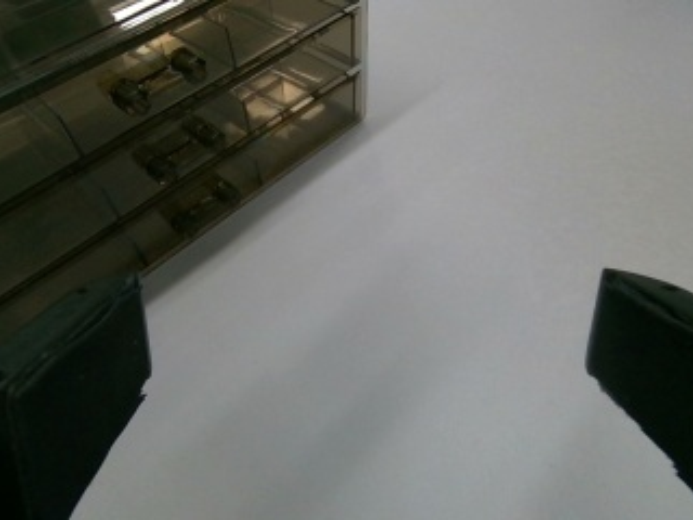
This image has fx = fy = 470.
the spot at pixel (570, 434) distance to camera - 18.2 cm
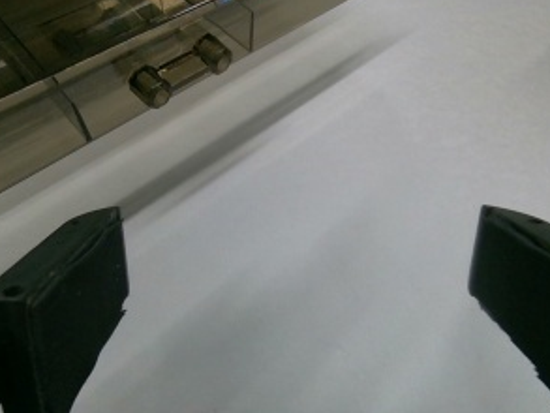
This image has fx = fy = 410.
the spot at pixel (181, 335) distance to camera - 13.3 cm
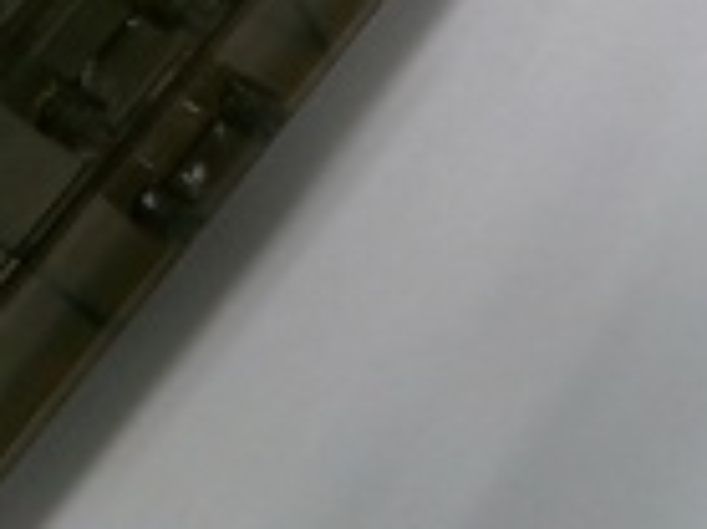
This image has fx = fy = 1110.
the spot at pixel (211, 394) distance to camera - 21.3 cm
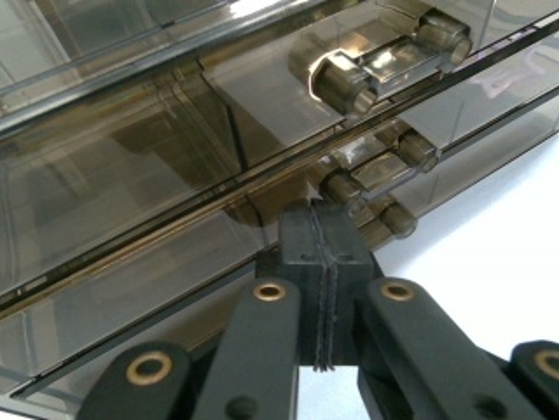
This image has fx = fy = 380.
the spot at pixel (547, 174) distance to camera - 16.9 cm
